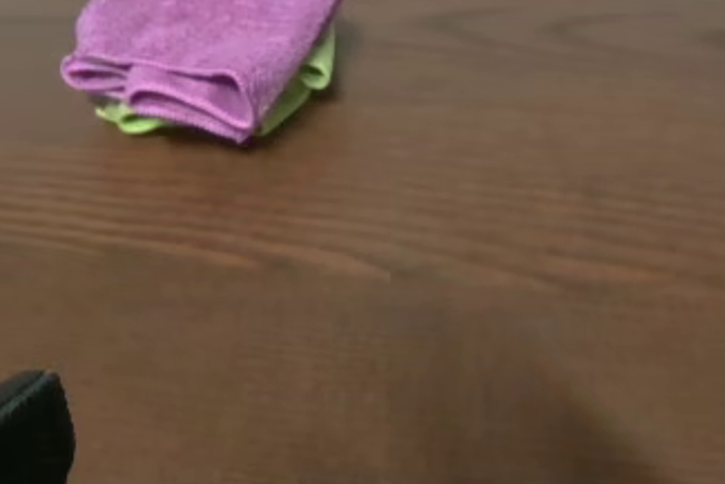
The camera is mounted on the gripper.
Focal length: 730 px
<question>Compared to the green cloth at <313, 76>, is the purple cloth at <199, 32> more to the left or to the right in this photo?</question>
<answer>Left</answer>
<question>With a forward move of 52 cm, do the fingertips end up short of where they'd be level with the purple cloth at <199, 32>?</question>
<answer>No</answer>
